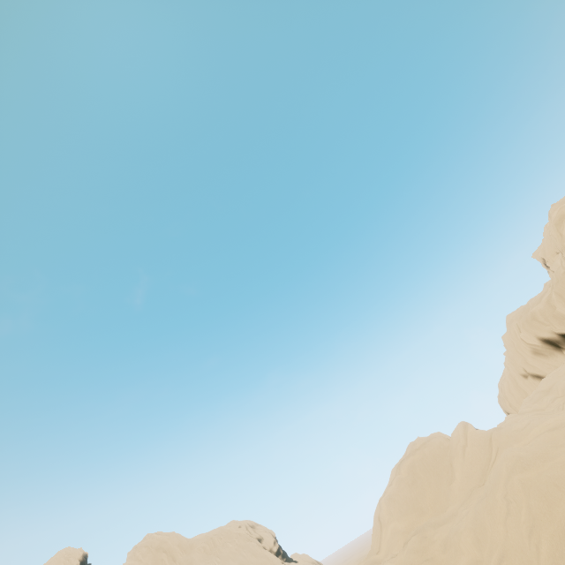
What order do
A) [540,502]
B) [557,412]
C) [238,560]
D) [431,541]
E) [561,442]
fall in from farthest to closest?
[238,560] > [557,412] > [431,541] > [561,442] > [540,502]

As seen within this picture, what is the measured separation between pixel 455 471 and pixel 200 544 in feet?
235

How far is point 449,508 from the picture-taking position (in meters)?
15.4

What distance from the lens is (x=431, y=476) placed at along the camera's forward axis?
17.5 metres

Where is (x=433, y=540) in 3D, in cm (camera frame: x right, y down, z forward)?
(770, 1313, 1437)

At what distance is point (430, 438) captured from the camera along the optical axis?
1878 centimetres

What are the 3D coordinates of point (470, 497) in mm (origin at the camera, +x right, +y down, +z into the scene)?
(9752, 11123, 14617)

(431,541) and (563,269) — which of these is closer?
(431,541)

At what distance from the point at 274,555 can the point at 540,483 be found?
2629 inches

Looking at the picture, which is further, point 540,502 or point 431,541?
point 431,541

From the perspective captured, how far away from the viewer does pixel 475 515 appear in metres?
13.0

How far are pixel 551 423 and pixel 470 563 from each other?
725cm

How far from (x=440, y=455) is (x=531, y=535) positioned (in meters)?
7.36

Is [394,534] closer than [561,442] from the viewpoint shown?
No

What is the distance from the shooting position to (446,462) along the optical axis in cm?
1727

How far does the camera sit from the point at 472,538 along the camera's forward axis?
12.7 metres

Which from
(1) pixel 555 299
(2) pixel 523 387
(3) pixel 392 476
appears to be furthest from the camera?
(2) pixel 523 387

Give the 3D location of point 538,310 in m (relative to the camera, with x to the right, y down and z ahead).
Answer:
(22.55, 2.45, 24.92)

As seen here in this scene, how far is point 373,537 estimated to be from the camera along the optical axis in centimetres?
1862

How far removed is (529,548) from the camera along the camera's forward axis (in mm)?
10445

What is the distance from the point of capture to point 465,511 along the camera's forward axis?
45.6 ft

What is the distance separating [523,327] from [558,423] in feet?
53.6

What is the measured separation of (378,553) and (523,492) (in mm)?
11292
